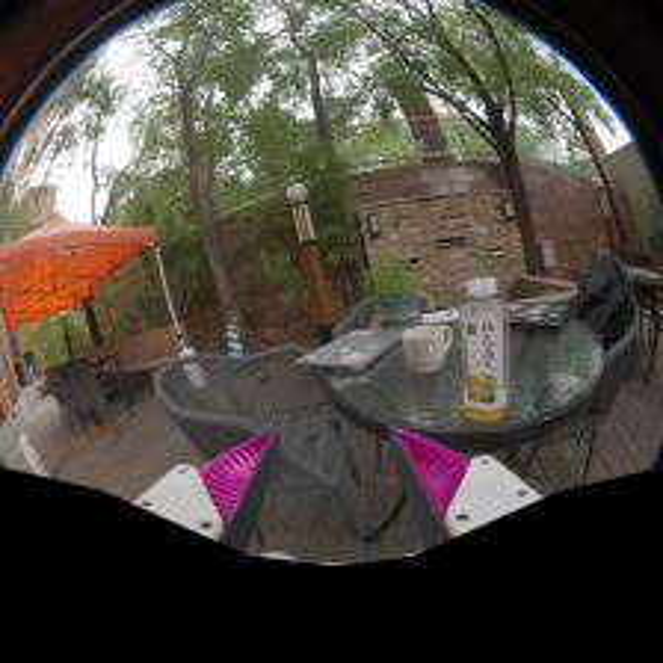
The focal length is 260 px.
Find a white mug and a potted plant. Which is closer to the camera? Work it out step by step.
White mug: at (424, 347), depth ≈ 48.3 cm
Potted plant: at (389, 279), depth ≈ 85.8 cm
Compare the depths: 48.3 < 85.8
Closer to the camera: white mug
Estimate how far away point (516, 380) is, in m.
0.364
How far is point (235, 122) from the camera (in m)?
2.790
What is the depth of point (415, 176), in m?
2.990
